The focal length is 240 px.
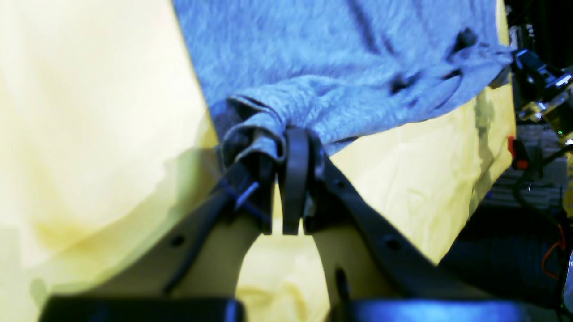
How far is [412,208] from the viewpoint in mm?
304

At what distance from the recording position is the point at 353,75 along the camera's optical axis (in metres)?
0.224

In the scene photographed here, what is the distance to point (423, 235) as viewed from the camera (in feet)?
1.049

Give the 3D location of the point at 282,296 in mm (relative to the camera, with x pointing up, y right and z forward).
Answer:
(-97, -6, 176)

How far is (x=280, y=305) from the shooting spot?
176 mm

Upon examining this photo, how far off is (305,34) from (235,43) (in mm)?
69

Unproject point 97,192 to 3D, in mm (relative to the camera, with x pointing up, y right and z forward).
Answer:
(-13, -88, 110)

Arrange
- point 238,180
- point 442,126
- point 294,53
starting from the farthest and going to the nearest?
1. point 442,126
2. point 294,53
3. point 238,180

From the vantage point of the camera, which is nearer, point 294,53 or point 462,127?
point 294,53

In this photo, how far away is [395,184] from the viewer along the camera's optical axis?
279 millimetres

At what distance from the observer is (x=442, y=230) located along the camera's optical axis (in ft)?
1.185

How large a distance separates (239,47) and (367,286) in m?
0.149

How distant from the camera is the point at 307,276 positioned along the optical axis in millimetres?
191

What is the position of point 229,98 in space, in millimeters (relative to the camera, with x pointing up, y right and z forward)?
(39, -37, 146)

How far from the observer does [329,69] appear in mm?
204

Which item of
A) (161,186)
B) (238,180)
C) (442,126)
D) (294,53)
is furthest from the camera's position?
(442,126)

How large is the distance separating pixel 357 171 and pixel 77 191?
20.3 cm

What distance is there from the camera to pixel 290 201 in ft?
0.318

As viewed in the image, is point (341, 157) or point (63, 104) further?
point (341, 157)

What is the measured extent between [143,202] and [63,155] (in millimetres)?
38

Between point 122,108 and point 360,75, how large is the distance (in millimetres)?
195

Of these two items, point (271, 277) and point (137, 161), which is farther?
point (271, 277)

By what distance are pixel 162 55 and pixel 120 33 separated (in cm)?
1.9
